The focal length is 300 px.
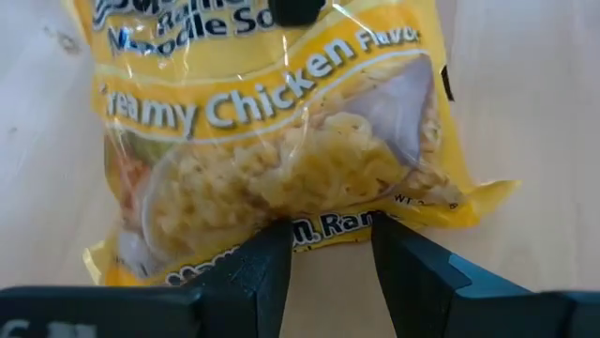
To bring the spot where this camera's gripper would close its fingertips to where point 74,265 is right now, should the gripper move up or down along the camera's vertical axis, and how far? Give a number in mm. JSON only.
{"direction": "down", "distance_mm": 19}

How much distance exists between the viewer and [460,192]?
3.91 inches

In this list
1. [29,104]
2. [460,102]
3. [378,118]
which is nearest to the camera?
[378,118]

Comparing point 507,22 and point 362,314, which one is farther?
point 507,22

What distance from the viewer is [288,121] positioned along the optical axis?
0.276 ft

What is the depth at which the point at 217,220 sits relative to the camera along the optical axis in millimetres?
90

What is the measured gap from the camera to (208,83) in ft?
0.277

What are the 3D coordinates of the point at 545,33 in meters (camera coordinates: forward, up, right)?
(0.132, 0.061, 0.106)

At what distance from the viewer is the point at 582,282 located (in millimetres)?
97

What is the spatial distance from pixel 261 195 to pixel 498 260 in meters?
0.084

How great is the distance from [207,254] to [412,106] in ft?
0.248

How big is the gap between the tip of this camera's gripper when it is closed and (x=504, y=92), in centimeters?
9.1

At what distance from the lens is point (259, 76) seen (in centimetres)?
8.4

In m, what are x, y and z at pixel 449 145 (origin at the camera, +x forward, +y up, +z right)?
(0.100, 0.009, 0.049)

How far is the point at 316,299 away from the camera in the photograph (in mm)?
107

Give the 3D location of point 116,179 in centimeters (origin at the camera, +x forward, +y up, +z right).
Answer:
(10.0, -0.3, -6.2)

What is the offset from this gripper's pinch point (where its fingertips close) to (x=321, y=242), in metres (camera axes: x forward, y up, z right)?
(-0.004, -0.005, -0.004)

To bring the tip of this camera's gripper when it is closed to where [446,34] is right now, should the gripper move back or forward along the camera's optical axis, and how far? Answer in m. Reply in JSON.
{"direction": "forward", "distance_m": 0.029}

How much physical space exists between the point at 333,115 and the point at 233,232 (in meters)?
0.046

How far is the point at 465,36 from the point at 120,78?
141 mm

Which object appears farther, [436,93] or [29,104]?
[29,104]

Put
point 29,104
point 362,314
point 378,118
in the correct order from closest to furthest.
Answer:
point 378,118 → point 362,314 → point 29,104

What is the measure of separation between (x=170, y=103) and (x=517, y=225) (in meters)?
0.121

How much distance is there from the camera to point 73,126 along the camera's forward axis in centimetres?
15.0

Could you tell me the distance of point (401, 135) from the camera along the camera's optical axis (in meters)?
0.082

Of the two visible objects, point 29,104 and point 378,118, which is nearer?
point 378,118

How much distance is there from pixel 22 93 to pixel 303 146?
0.176 metres
